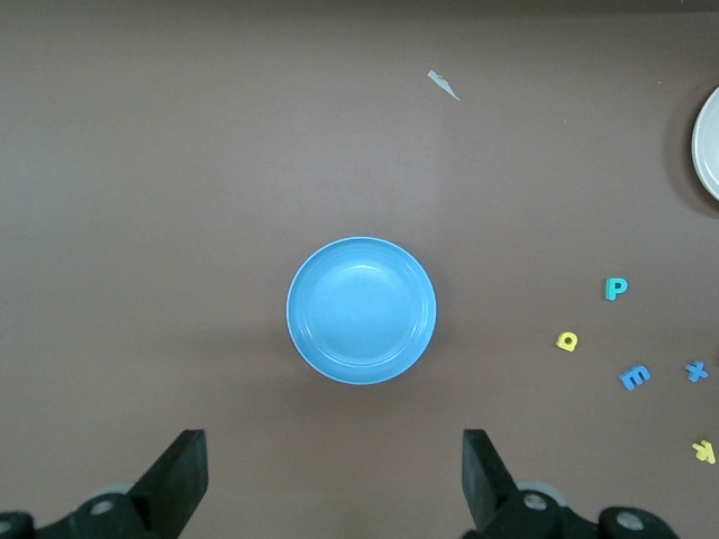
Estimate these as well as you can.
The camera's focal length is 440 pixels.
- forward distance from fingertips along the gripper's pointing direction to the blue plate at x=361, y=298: 42.6 cm.
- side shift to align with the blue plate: Right 0.7 cm.
